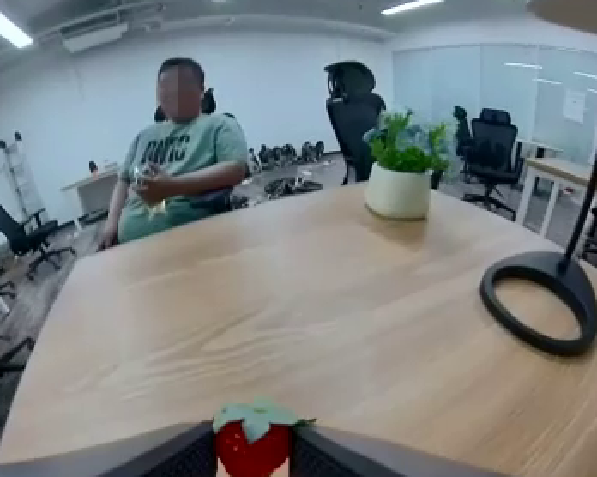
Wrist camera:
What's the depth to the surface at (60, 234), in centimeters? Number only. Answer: 329.8
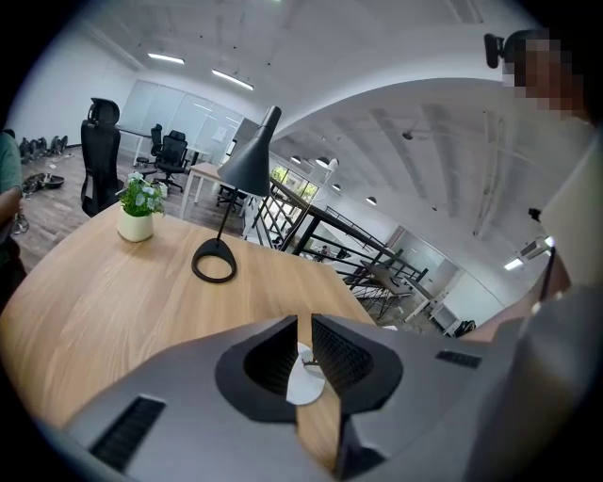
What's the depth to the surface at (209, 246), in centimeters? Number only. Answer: 45.3
